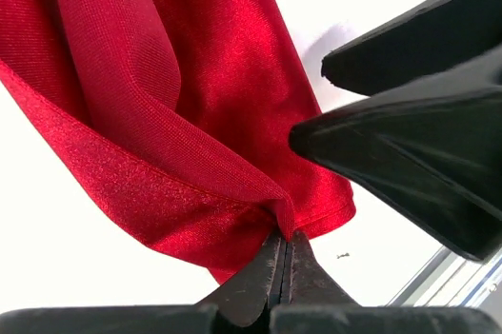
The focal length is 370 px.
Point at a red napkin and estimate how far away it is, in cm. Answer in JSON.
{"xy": [155, 71], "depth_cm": 11.7}
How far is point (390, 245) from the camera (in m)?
0.272
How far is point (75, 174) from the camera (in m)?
0.119
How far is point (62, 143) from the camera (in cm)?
11.2
